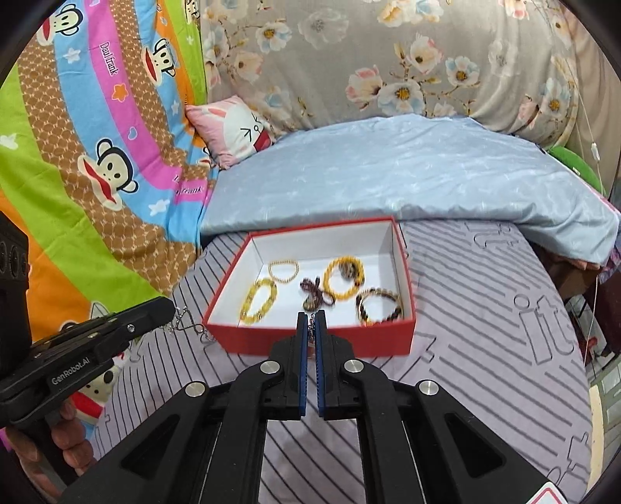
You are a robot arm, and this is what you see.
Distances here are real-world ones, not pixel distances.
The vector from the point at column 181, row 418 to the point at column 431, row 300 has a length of 0.297 meters.
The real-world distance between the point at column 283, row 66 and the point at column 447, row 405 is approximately 1.223 meters.
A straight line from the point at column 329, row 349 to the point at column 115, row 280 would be 0.470 meters long.
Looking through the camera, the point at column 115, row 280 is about 0.353 meters away.
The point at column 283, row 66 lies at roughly 0.827 meters from the camera.
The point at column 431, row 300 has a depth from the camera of 0.279 meters.
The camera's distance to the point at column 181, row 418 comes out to 0.050 meters.
